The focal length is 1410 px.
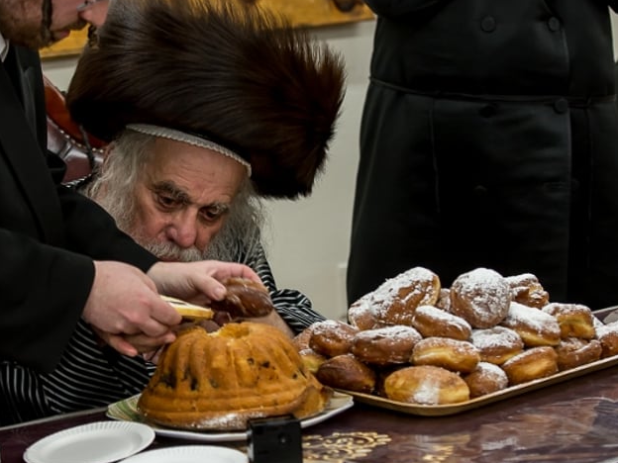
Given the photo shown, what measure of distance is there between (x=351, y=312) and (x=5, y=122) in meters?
0.69

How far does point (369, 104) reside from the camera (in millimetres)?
3903

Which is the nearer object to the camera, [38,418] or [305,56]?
[38,418]

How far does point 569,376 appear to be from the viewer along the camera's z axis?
2.36 metres

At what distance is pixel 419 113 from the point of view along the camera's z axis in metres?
3.72

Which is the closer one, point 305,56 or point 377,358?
point 377,358

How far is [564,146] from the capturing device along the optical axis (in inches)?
144

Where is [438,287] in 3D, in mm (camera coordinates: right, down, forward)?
(227, 98, 2503)

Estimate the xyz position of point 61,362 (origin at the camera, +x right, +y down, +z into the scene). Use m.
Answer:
(-0.46, 0.24, 2.63)

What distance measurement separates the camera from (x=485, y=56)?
362cm

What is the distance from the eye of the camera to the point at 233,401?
2.14 metres

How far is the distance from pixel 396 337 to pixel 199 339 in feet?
1.08

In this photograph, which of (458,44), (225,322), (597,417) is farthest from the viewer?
(458,44)

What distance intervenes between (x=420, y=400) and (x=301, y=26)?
280 centimetres

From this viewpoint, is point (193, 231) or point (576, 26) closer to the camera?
point (193, 231)

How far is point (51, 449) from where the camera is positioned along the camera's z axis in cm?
211

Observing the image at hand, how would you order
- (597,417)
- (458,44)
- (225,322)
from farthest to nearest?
(458,44), (225,322), (597,417)

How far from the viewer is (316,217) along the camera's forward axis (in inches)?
202

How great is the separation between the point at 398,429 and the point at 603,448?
31 cm

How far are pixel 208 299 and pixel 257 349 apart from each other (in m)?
0.35

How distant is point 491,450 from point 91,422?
25.7 inches

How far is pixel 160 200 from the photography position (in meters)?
2.89

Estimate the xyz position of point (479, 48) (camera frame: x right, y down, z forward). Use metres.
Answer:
(0.44, -0.47, 3.61)
